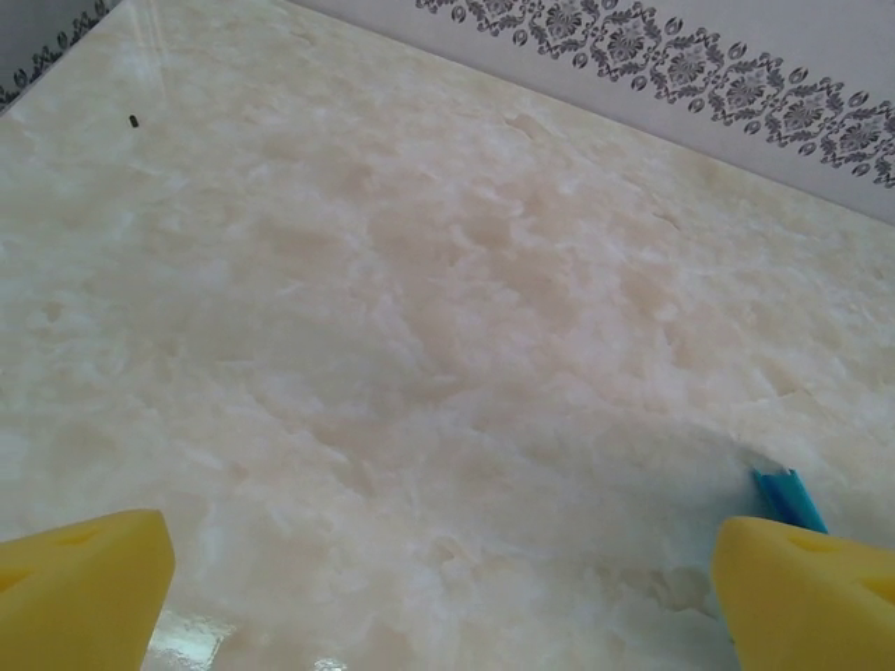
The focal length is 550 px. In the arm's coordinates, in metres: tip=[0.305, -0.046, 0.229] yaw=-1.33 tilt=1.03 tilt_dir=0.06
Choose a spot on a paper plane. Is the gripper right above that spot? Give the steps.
Paper plane: at (790, 498)
Where the gripper would land: (310, 626)
Offset right in the image ≈ 0.298 m
Offset up in the image ≈ 0.080 m
Image right, in the arm's axes = (cos(yaw), sin(yaw)) = (cos(-1.33), sin(-1.33)) = (0.238, -0.971)
Image up, in the arm's axes = (-sin(yaw), cos(yaw)) = (0.971, 0.238)
Move = offset right · image right + offset up · image up = 0.298 · (0.238, -0.971) + 0.080 · (0.971, 0.238) = (0.149, -0.270) m
New position = tip + move = (0.305, -0.046) + (0.149, -0.270) = (0.454, -0.316) m
Length of the move = √(0.149² + (-0.270)²) = 0.308 m
Lined up (within 0.02 m)? 0.308 ≥ 0.02, so no
